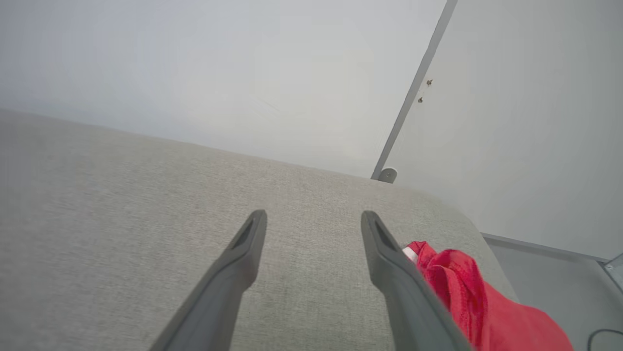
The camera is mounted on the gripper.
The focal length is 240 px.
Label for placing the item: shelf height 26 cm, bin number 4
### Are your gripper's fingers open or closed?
The gripper's fingers are open, with a gap between them.

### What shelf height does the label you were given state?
26 cm

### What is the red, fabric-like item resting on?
A grey-beige surface

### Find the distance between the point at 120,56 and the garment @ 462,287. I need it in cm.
63.4 cm.

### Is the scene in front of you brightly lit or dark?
Fairly bright, slightly hazy

